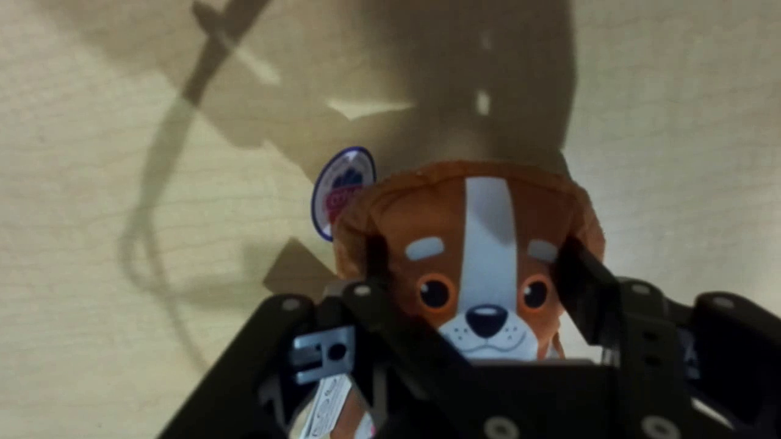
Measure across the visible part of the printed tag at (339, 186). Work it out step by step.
True size ≈ 3.6 cm
Edges: (313, 223), (367, 150)
Size in pixels = sqrt((367 - 313)^2 + (223 - 150)^2) = 91 px
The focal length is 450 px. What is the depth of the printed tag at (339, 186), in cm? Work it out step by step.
Depth = focal length * true size / size in pixels = 450 * 3.6 / 91 = 17.8 cm
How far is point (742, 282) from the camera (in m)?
0.21
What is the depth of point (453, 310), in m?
0.14
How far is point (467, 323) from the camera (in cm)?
14.5
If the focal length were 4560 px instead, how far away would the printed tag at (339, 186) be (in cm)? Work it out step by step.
Depth = focal length * true size / size in pixels = 4560 * 3.6 / 91 = 180.4 cm
